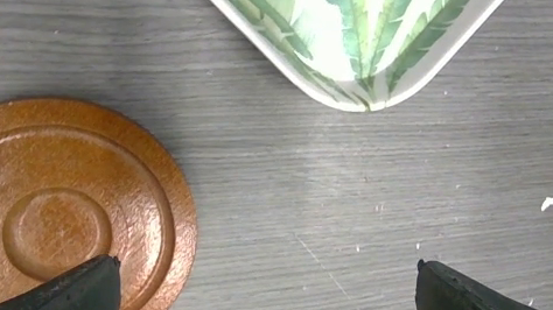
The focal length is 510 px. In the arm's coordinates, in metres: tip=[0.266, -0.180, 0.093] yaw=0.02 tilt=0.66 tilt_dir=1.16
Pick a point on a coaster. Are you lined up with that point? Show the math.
Coaster: pixel (47, 187)
Spot straight below the gripper: (213, 201)
Offset right in the image ≈ -0.065 m
Offset up in the image ≈ 0.013 m
Image right, in the arm's axes = (cos(yaw), sin(yaw)) = (cos(0.02), sin(0.02)) = (1.000, 0.020)
Image up, in the arm's axes = (-sin(yaw), cos(yaw)) = (-0.020, 1.000)
Move = offset right · image right + offset up · image up = -0.065 · (1.000, 0.020) + 0.013 · (-0.020, 1.000) = (-0.065, 0.012) m
Target = tip + move = (0.266, -0.180) + (-0.065, 0.012) = (0.201, -0.168) m
Distance to move = √((-0.065)² + 0.012²) = 0.066 m
Lined up (within 0.02 m)? 0.066 ≥ 0.02, so no
